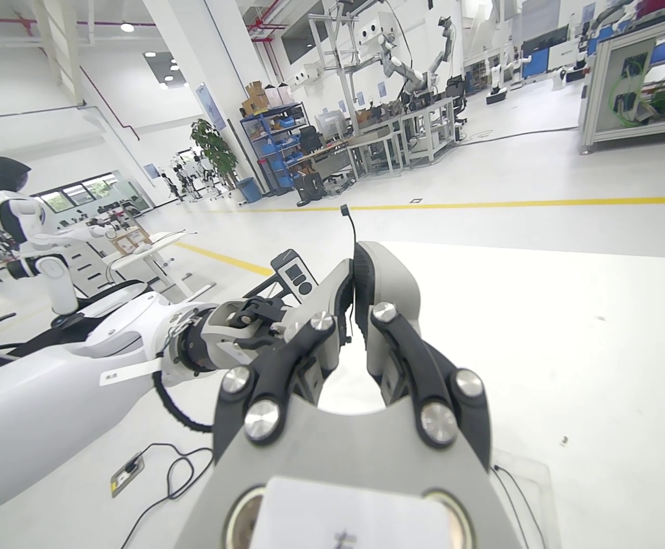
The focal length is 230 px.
Q1. Point (453, 88) or point (138, 496): which one is farther away from the camera?
1. point (138, 496) 2. point (453, 88)
A1. 2. point (453, 88)

